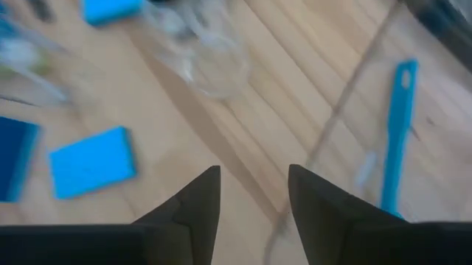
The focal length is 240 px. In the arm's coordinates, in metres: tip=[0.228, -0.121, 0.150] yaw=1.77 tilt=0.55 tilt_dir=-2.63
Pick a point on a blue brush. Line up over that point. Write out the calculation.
Blue brush: at (397, 126)
Going straight down, the gripper lands at: (270, 173)
Error right in the image ~ 0.128 m
Error up in the image ~ 0.048 m
Image right, in the arm's axes = (cos(yaw), sin(yaw)) = (cos(1.77), sin(1.77)) = (-0.198, 0.980)
Image up, in the arm's axes = (-sin(yaw), cos(yaw)) = (-0.980, -0.198)
Move = error right * image right + error up * image up = 0.128 * (-0.198, 0.980) + 0.048 * (-0.980, -0.198) = (-0.072, 0.116) m
Target = tip + move = (0.228, -0.121) + (-0.072, 0.116) = (0.156, -0.005) m
Distance to move = sqrt((-0.072)**2 + 0.116**2) = 0.137 m
Already lined up (within 0.02 m)? 0.137 >= 0.02, so no
